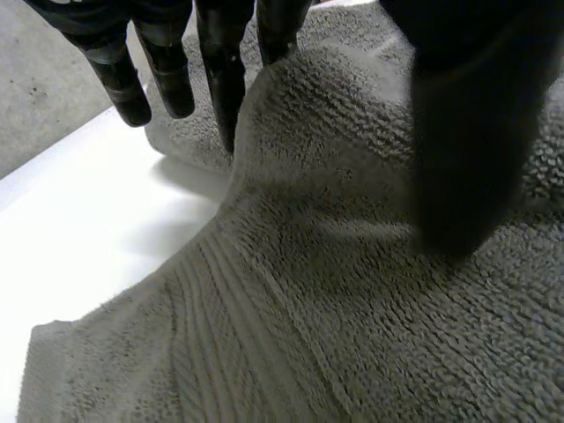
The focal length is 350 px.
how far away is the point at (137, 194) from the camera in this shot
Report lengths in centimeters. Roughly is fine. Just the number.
37

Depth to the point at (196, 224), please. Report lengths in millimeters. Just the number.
317

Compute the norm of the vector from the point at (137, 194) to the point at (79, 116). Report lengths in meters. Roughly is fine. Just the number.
0.31

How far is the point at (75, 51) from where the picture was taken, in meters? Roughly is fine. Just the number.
0.57

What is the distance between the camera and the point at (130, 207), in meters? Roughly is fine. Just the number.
0.35

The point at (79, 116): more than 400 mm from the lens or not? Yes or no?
yes

